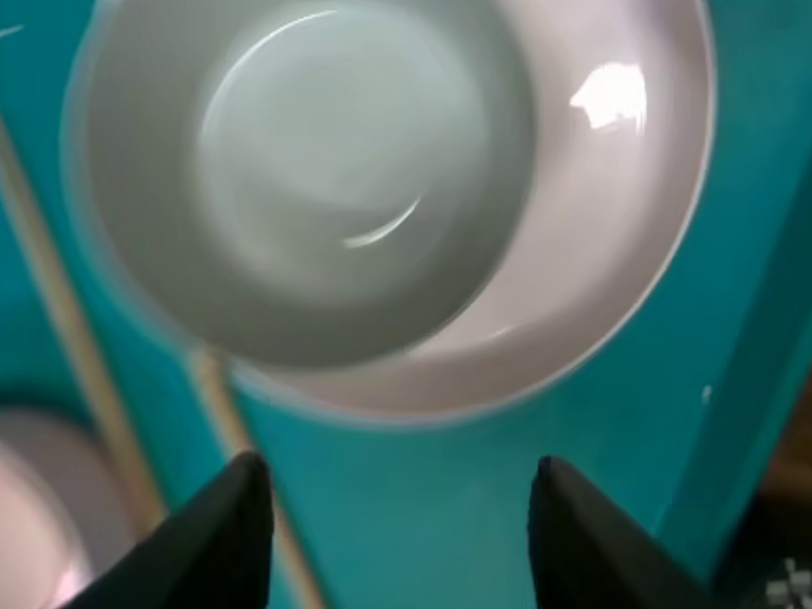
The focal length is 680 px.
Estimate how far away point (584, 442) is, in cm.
21.2
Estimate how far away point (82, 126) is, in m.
0.187
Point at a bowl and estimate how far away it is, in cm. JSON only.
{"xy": [304, 139], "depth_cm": 21.5}
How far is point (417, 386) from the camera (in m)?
0.204
